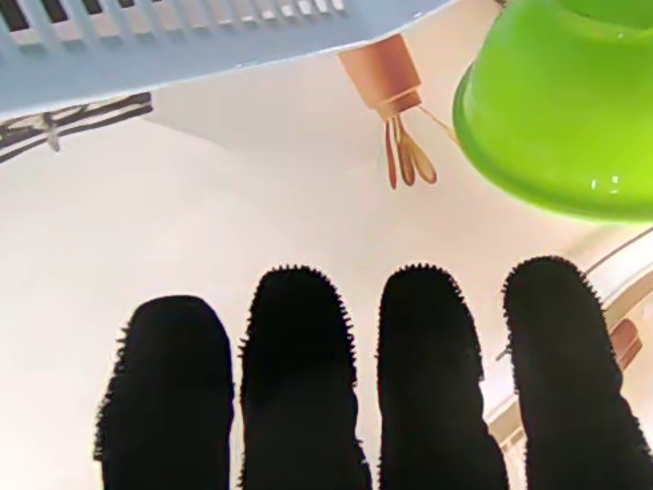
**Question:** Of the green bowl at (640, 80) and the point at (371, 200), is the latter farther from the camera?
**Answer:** Yes

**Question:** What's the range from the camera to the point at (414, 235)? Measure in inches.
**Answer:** Around 27.5 inches

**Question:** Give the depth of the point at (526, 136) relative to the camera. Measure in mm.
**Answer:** Around 254 millimeters

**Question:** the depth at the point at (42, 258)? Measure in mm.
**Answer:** Around 500 millimeters

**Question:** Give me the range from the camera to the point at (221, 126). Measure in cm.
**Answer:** Around 60.0 centimeters

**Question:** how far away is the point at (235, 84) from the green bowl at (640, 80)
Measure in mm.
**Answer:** Around 428 millimeters

